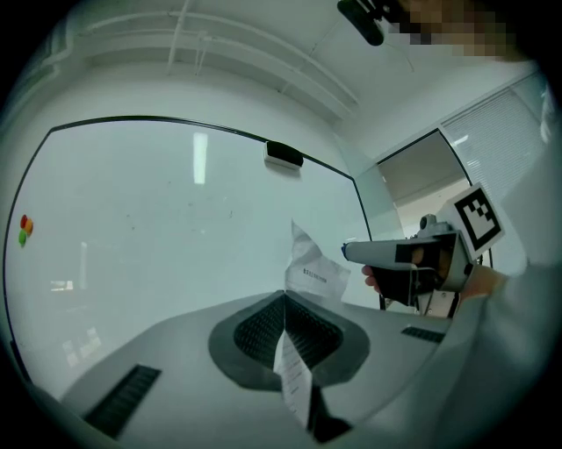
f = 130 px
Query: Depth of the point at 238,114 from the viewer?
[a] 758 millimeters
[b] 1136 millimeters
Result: a
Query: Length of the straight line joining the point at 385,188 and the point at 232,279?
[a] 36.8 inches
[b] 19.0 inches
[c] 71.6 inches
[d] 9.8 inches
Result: c
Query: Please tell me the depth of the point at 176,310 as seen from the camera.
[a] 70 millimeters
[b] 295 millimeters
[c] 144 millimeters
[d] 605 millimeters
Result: c
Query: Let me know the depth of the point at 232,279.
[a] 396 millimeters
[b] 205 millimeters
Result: b
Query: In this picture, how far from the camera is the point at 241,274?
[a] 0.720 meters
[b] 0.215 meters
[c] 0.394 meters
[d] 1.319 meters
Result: b
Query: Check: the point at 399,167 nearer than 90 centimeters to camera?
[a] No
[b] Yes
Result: a
